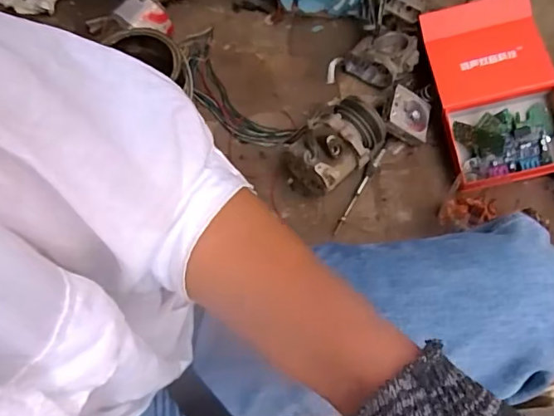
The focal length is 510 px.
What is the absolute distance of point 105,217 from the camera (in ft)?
0.94

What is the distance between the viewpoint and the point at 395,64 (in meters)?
0.94

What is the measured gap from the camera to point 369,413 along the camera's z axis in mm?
229

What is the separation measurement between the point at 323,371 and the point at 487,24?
2.799ft

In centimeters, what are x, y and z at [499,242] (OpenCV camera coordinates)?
(18.1, 2.8, 40.0)

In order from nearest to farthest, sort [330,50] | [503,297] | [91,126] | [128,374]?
1. [91,126]
2. [128,374]
3. [503,297]
4. [330,50]

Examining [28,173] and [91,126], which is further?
[91,126]

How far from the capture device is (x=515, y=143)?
840 millimetres

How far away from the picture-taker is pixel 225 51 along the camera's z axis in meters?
1.06

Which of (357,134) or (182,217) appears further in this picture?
(357,134)

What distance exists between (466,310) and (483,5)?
2.416 ft

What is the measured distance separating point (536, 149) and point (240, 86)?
0.57 m

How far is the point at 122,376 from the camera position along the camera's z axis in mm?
318

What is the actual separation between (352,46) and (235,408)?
0.76m

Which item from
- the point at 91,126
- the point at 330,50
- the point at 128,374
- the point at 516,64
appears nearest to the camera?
the point at 91,126

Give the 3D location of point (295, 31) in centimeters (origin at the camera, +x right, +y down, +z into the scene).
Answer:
(4.1, -37.7, 107.8)

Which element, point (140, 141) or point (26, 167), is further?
point (140, 141)

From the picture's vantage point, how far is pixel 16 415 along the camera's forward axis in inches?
9.64

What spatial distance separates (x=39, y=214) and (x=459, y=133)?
30.99 inches

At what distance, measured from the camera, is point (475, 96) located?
869 millimetres

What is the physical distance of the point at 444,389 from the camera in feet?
0.69

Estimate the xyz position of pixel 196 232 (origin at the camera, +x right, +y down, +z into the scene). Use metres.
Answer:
(-0.048, 0.014, 0.325)

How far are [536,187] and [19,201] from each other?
2.619ft
